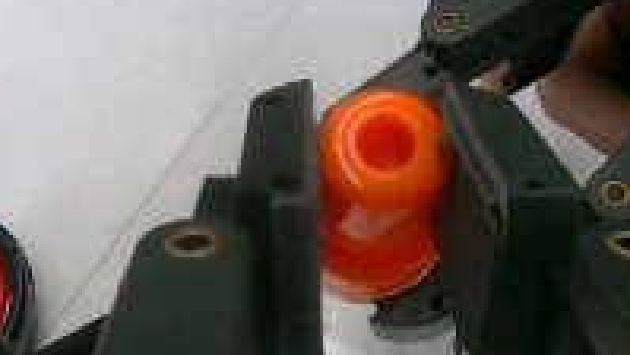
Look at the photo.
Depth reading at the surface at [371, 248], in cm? 10.2 centimetres.
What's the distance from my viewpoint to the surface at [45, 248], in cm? 20.1 centimetres.
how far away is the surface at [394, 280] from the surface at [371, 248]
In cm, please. 0.6 centimetres.
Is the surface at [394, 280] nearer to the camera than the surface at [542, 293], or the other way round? The surface at [542, 293].
